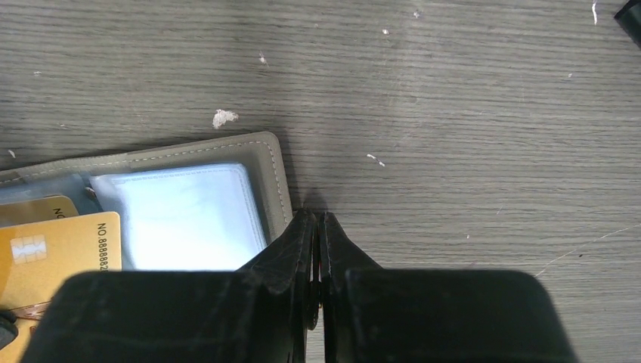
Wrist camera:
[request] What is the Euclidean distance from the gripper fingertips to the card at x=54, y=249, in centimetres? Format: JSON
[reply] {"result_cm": 10.2}
